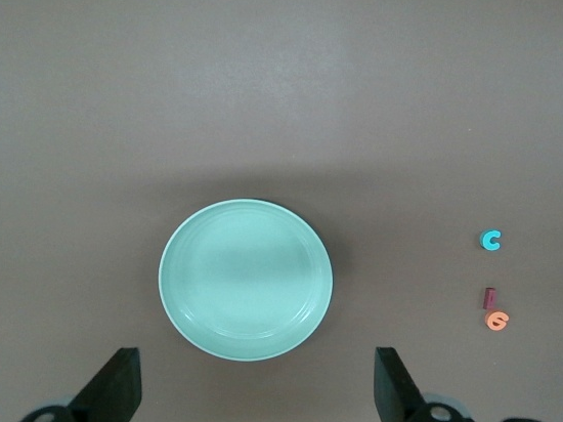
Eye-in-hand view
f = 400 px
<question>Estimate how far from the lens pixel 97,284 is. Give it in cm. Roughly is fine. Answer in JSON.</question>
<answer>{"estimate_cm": 48}</answer>
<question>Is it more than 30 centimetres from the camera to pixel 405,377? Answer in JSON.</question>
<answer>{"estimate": false}</answer>
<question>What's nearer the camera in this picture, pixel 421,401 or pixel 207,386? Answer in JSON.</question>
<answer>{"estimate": "pixel 421,401"}</answer>
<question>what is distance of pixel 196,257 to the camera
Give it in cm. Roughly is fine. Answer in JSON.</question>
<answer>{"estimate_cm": 46}</answer>
